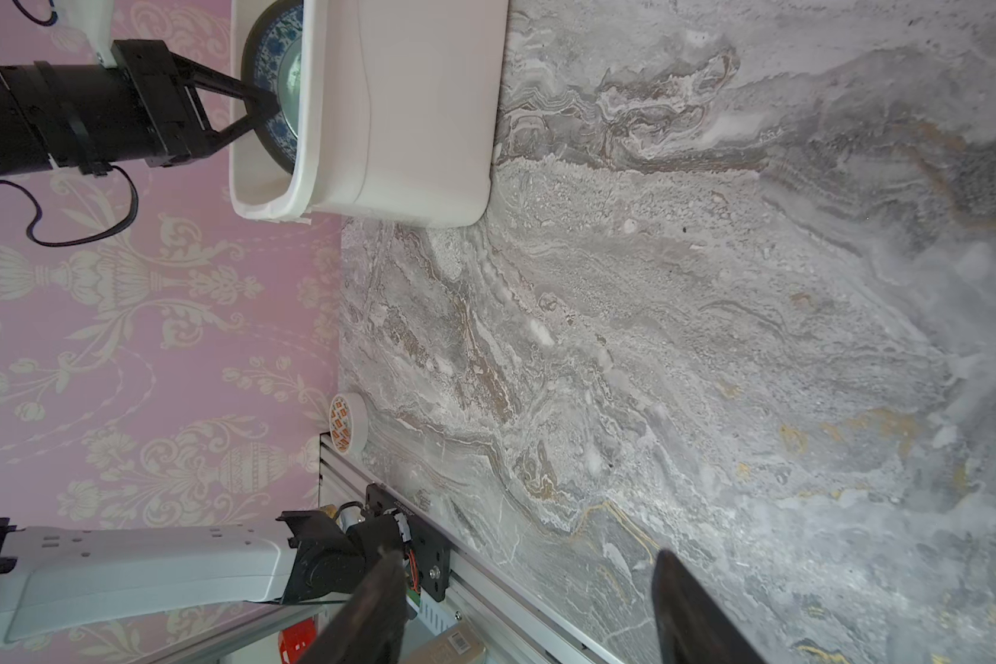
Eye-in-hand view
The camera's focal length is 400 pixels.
Am I, at my fingertips, closer than 16 centimeters to the white plastic bin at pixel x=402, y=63? Answer yes or no.
=> no
Which vertical adjustment, up or down in the camera picture, aims the jaws straight at the small teal patterned plate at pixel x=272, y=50?
=> up
What direction, left or right, puts the gripper in line with the small teal patterned plate?
=> left
